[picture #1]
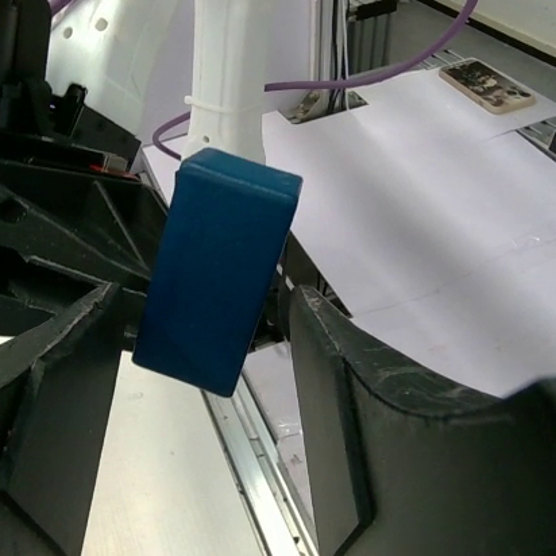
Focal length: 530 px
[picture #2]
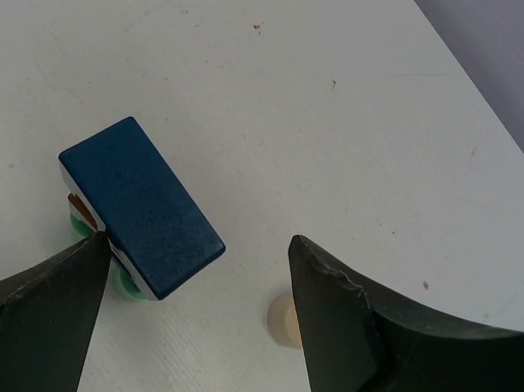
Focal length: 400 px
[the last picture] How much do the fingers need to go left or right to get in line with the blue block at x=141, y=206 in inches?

left by 0.7 in

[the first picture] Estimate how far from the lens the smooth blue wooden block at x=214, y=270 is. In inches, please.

around 5.4 in

